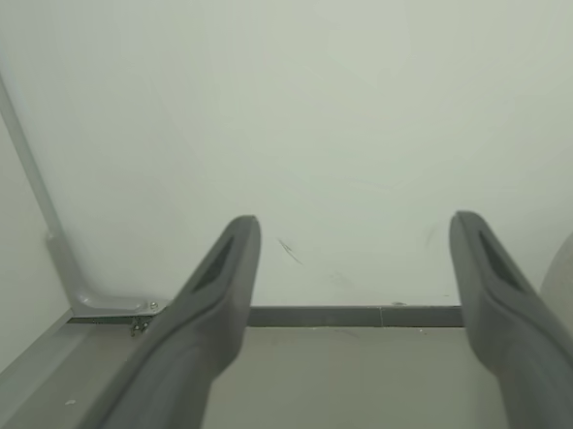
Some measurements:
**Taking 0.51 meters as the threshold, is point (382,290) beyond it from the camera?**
yes

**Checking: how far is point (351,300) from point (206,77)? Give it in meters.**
0.472 meters

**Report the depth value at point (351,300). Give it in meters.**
0.900 meters

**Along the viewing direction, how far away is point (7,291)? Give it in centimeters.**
89.6 centimeters

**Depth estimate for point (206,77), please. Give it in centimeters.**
78.9 centimeters

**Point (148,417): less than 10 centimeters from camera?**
yes

